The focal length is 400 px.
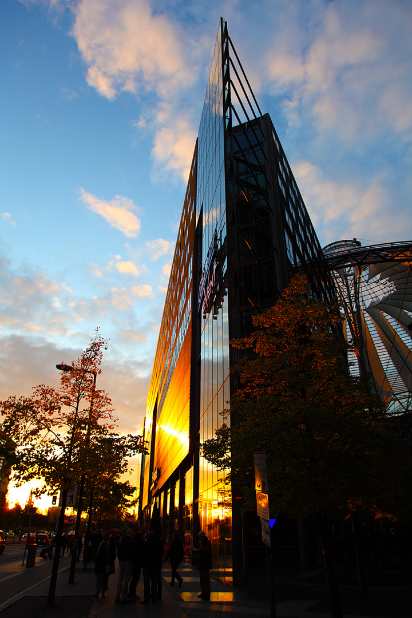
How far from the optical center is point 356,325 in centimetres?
5644

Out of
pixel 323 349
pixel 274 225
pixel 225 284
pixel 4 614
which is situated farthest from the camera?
pixel 274 225

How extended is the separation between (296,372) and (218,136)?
20815 mm

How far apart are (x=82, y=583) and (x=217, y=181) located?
23710 mm

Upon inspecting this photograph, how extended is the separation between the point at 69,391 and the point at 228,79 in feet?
71.7

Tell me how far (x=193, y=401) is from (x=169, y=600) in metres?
19.6

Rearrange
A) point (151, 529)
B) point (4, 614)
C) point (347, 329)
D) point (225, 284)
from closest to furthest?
1. point (4, 614)
2. point (151, 529)
3. point (225, 284)
4. point (347, 329)

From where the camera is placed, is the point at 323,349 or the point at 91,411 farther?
the point at 91,411

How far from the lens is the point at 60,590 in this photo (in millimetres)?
13281

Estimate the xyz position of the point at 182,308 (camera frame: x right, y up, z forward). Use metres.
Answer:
(-2.73, 0.03, 45.91)

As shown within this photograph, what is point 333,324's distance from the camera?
53.2 feet

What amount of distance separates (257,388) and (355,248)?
36143 mm

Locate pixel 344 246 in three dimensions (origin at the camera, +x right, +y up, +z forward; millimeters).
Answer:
(16799, 7516, 48312)

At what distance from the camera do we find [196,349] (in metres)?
33.5

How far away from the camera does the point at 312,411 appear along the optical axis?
10.1m

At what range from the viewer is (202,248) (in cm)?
3359

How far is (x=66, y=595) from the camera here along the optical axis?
39.6 ft

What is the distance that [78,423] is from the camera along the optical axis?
14148 millimetres

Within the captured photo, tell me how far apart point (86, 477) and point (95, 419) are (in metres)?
5.60

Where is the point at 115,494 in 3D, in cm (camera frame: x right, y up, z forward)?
(-642, -1310, 2825)

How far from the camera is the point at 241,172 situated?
1172 inches

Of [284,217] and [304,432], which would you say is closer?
[304,432]
